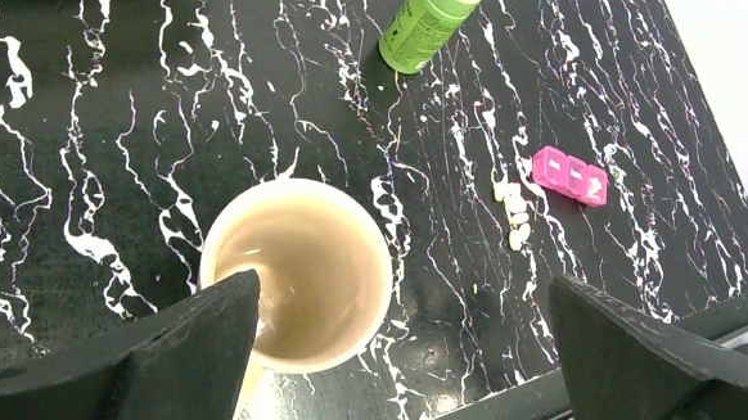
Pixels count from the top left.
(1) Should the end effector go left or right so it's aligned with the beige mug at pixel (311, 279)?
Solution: left
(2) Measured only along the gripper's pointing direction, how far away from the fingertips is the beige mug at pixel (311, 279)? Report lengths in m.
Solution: 0.102 metres
